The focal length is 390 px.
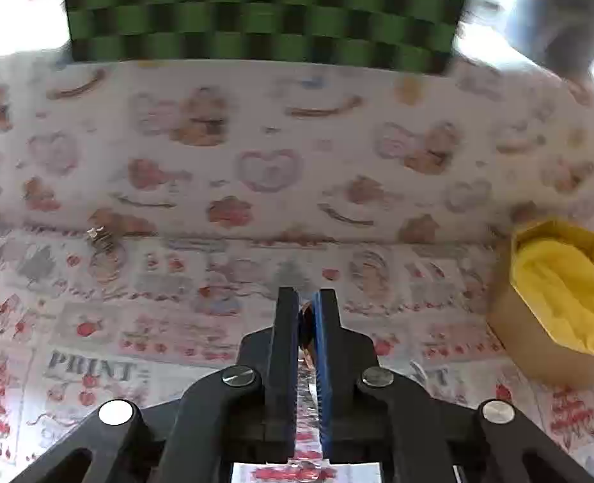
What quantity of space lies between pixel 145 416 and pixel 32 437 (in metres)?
0.150

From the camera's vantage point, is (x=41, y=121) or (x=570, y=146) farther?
(x=570, y=146)

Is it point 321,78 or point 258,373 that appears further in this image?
point 321,78

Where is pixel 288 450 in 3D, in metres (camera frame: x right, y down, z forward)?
(-0.002, 0.043, 0.073)

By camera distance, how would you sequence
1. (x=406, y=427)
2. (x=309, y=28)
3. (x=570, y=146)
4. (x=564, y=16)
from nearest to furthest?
(x=406, y=427) < (x=309, y=28) < (x=564, y=16) < (x=570, y=146)

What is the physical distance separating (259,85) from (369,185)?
0.094 m

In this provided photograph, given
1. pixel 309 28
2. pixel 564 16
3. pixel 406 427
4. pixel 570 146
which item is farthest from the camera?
pixel 570 146

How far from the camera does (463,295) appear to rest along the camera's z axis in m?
0.253

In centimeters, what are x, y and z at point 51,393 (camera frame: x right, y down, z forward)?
(-13.3, 8.7, 17.3)

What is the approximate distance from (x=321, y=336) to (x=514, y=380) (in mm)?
181

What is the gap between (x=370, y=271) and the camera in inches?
10.24

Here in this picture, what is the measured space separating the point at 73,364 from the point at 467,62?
0.272 meters

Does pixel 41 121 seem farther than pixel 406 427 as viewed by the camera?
Yes

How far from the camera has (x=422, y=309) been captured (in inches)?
9.58

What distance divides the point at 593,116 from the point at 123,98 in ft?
0.940

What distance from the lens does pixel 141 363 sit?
0.197 m

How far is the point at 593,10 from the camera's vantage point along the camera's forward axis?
0.159 m

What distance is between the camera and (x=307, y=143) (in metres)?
0.211

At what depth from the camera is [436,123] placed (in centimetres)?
20.3

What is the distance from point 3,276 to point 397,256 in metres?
0.281

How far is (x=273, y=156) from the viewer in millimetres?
217

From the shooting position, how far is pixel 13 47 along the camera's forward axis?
152 mm

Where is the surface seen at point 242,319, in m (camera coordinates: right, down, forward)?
(-0.032, 0.046, 0.227)
